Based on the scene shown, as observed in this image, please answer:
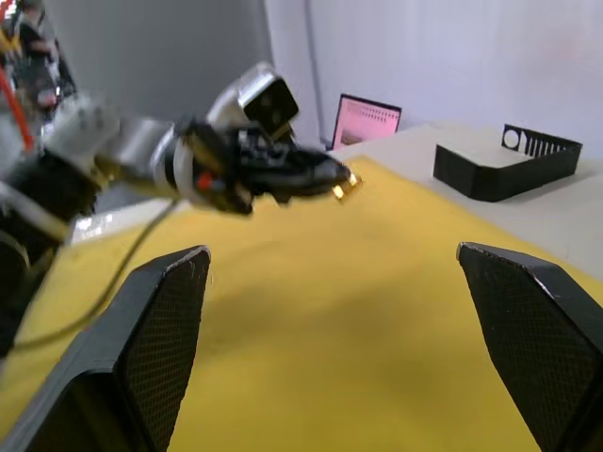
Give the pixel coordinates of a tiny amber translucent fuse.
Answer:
(344, 186)

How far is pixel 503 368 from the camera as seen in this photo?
3.21 inches

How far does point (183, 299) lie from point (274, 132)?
0.258 m

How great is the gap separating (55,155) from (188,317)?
10.67 inches

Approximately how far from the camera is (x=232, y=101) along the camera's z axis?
0.302m

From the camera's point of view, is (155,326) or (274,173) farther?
(274,173)

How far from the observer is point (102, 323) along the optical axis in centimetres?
6.2

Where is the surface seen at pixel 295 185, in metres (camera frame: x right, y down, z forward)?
(-0.005, -0.030, 0.277)

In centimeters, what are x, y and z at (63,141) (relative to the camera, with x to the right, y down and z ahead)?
(-18.3, -6.5, 28.2)

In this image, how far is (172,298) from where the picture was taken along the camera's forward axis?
0.246 feet

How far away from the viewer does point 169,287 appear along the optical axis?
0.073 m

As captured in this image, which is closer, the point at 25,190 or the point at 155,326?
the point at 155,326

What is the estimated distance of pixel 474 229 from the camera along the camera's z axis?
43.5 cm

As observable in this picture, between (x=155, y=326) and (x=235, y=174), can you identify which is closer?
(x=155, y=326)

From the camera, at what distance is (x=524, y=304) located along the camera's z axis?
74 mm

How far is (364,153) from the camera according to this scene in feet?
2.476

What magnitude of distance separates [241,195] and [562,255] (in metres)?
0.358

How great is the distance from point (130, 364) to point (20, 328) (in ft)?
1.332
